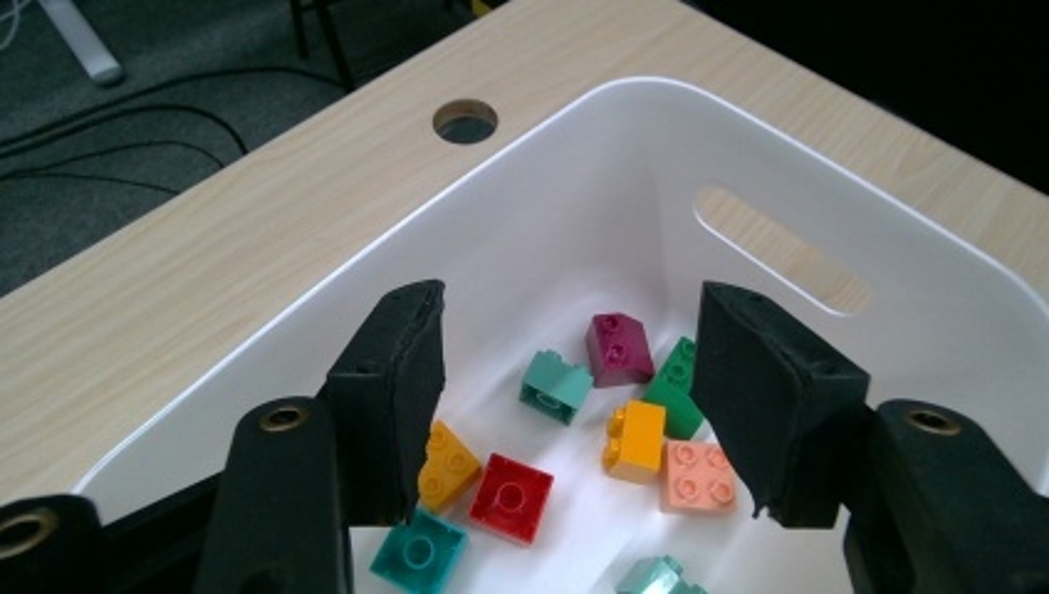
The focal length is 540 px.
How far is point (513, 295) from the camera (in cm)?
27.3
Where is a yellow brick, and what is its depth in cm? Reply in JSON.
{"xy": [632, 456], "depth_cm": 25.0}
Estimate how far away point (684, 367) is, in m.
0.280
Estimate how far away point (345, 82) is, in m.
1.071
